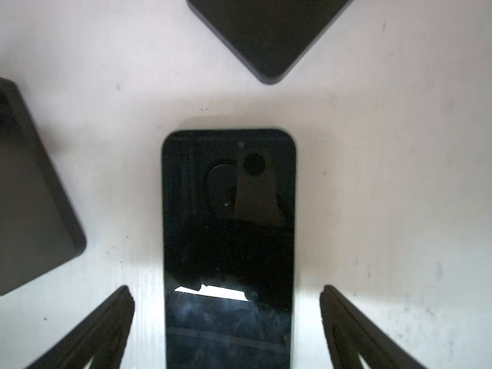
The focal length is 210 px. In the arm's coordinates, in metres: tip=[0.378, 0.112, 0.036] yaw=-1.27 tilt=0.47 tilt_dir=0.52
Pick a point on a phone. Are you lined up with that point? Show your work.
Phone: pixel (228, 172)
Going straight down, the gripper lands at: (228, 276)
Gap right in the image ≈ 0.001 m
Gap up in the image ≈ 0.053 m
Image right, in the arm's axes = (cos(yaw), sin(yaw)) = (cos(-1.27), sin(-1.27)) = (0.296, -0.955)
Image up, in the arm's axes = (-sin(yaw), cos(yaw)) = (0.955, 0.296)
Move = gap right * image right + gap up * image up = 0.001 * (0.296, -0.955) + 0.053 * (0.955, 0.296) = (0.051, 0.015) m
New position = tip + move = (0.378, 0.112) + (0.051, 0.015) = (0.429, 0.127) m
Distance to move = sqrt(0.051^2 + 0.015^2) = 0.053 m
Lined up (within 0.02 m)? 0.053 >= 0.02, so no
